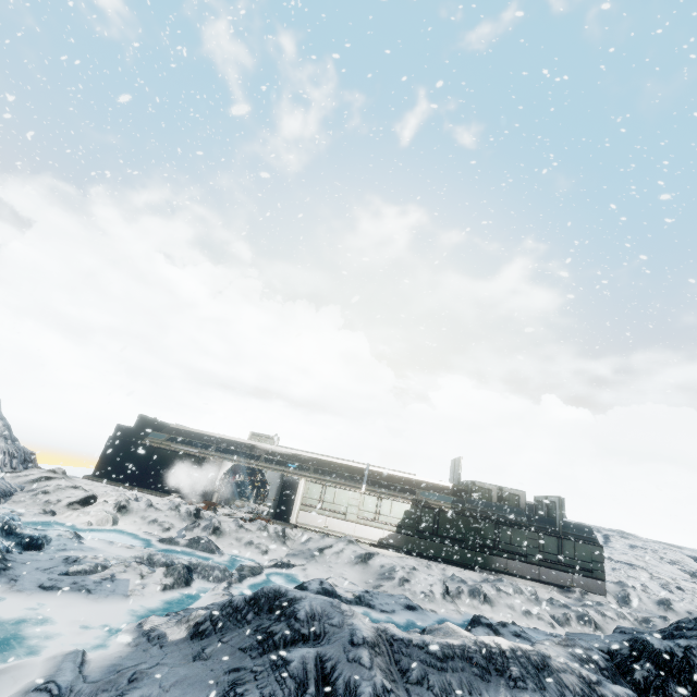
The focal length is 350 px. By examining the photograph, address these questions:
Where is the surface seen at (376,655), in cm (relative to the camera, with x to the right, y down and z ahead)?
(52, 570, 648)

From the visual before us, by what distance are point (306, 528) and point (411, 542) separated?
6413 millimetres

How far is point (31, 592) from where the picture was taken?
8.48 meters

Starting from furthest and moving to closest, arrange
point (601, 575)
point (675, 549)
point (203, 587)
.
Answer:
1. point (675, 549)
2. point (601, 575)
3. point (203, 587)

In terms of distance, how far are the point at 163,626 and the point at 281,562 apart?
8645 millimetres

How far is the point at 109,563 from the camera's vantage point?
10.8 metres

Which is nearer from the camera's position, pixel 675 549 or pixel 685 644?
pixel 685 644

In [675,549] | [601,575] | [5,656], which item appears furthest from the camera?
[675,549]

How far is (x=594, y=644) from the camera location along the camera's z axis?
1097 cm

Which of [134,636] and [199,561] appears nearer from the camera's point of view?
[134,636]

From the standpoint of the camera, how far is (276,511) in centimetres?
2217

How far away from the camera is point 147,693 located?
566 centimetres

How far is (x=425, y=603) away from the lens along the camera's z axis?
14492mm

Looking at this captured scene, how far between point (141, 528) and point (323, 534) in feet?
33.0

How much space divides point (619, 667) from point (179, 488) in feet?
75.0

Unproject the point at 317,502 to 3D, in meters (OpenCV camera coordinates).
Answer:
(-1.97, 9.77, 22.09)

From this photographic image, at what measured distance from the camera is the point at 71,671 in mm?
5961

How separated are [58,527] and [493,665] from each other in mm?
17524

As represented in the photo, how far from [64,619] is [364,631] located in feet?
22.4

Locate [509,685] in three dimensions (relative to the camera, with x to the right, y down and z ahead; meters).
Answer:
(2.99, 6.28, 6.49)

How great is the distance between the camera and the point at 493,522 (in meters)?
21.2

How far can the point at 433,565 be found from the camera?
1961 centimetres

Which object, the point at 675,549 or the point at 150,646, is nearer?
the point at 150,646
